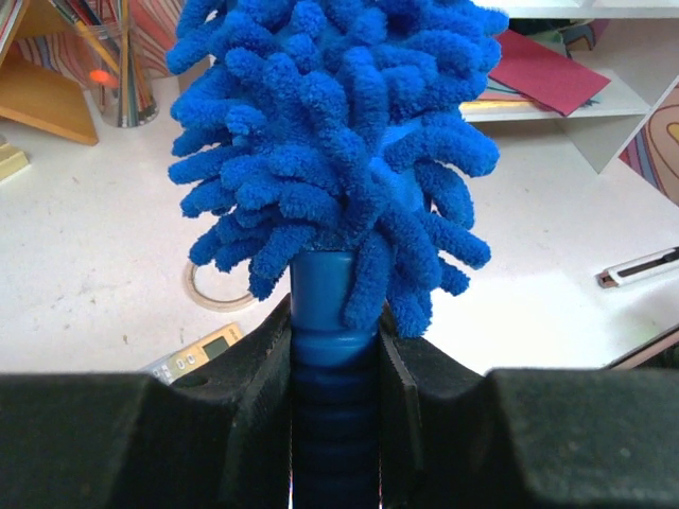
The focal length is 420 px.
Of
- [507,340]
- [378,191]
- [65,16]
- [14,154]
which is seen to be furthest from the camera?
[14,154]

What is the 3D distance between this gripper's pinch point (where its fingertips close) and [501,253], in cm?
44.6

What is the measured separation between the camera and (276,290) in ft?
1.559

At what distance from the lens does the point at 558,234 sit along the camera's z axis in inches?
22.46

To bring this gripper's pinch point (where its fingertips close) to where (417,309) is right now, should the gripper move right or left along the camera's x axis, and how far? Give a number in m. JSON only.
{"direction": "right", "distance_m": 0.021}

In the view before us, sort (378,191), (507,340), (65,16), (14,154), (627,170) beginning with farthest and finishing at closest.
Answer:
1. (627,170)
2. (14,154)
3. (65,16)
4. (507,340)
5. (378,191)

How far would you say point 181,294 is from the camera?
46.2cm

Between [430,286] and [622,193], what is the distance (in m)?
0.688

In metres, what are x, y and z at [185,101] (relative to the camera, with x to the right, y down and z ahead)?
(-0.040, -0.039, 0.106)

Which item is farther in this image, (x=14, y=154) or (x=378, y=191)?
(x=14, y=154)

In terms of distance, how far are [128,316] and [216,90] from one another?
0.399 m

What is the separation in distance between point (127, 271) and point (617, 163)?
74.7 cm

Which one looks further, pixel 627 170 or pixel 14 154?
pixel 627 170

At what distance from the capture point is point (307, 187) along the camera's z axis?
0.095 meters

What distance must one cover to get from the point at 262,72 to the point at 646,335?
0.561 m

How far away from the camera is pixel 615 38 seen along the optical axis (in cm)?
60.4

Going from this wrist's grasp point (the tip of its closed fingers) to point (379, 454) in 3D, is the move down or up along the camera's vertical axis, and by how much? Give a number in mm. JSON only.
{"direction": "down", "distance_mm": 33}

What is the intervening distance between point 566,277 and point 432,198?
495 mm

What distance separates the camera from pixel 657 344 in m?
0.482

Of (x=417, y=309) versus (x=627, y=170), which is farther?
(x=627, y=170)

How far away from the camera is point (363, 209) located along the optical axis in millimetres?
94

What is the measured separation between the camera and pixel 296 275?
0.107 metres

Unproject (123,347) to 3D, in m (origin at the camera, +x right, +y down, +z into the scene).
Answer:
(-0.219, 0.094, 0.419)

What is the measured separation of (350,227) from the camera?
0.318 ft

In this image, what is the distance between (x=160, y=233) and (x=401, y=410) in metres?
0.492

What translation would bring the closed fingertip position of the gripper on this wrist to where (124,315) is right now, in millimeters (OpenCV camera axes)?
(-227, 47, 290)

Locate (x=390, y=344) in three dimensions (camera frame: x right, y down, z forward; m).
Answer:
(0.012, 0.021, 0.099)
